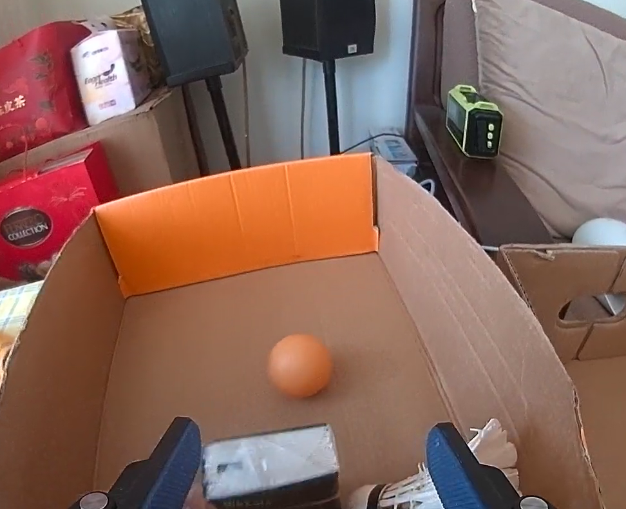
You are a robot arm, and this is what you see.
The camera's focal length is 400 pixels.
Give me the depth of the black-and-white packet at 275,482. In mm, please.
~126 millimeters
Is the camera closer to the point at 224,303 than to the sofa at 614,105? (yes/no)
Yes
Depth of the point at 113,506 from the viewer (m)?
~0.065 meters
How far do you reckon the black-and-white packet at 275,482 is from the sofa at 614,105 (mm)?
~907 millimeters
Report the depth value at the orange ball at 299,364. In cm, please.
~22.0 centimeters
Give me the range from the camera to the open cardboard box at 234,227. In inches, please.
~12.6 inches
